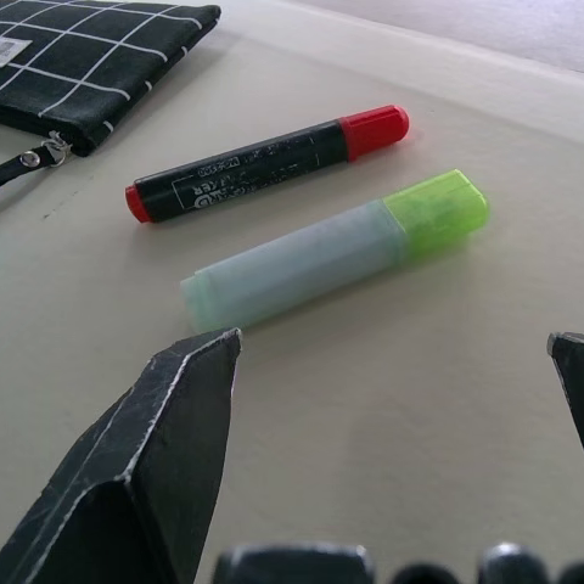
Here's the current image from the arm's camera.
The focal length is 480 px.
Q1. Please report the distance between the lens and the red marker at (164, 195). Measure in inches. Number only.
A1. 7.3

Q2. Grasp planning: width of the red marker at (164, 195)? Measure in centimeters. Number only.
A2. 1.6

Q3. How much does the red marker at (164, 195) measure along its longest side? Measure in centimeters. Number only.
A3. 11.8

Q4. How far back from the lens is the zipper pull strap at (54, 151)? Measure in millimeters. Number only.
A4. 216

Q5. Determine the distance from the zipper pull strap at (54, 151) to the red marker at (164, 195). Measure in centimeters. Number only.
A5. 7.5

